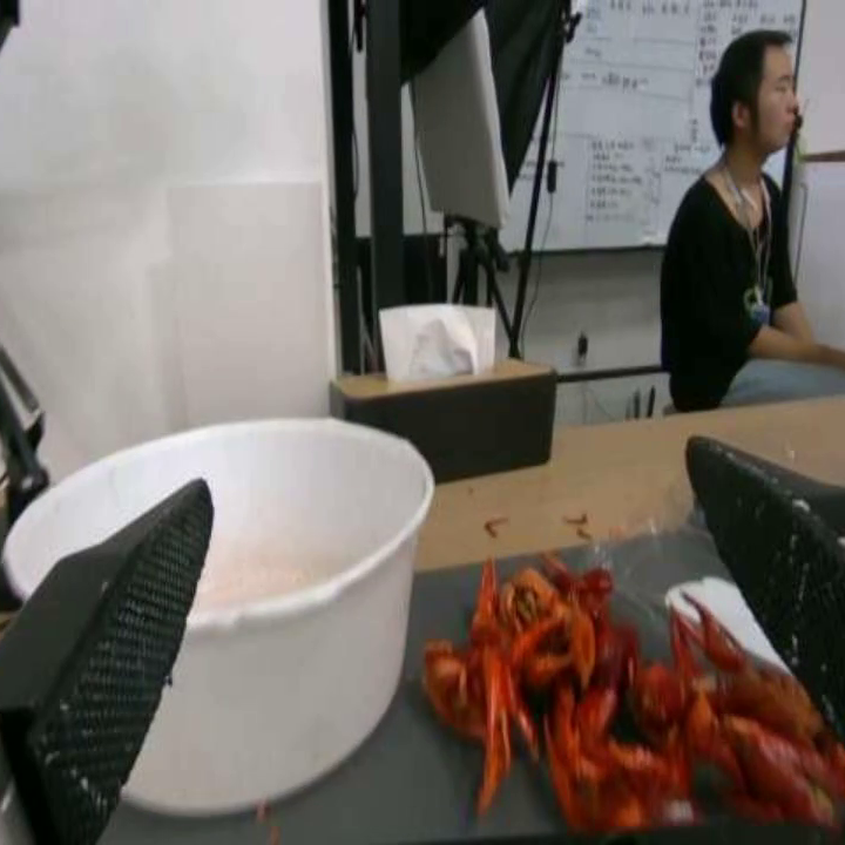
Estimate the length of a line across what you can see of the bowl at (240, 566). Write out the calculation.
Physical size ≈ 21.6 cm
Edge pixels: (170, 435), (344, 760)
Apparent size = sqrt((344 - 170)^2 + (760 - 435)^2) = 369 px
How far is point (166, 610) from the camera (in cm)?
9.8
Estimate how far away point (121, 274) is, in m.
0.583
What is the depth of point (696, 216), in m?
1.706
